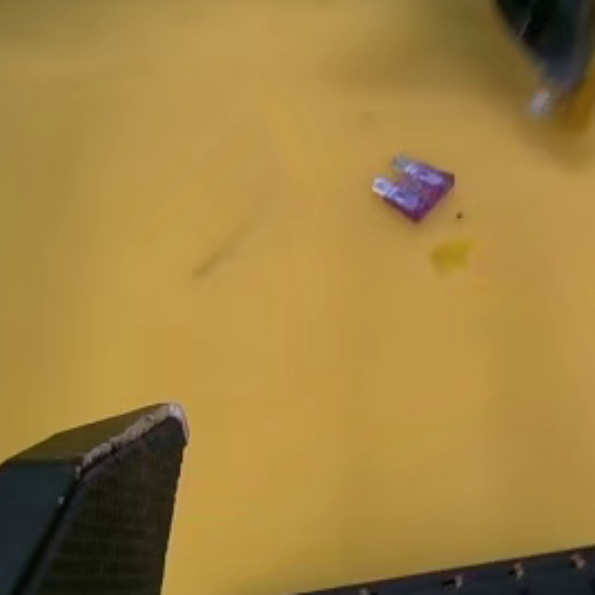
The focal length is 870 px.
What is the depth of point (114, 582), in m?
0.08
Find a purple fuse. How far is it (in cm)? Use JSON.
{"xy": [417, 183], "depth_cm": 24.5}
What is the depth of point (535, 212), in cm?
24.8
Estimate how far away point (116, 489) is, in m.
0.08
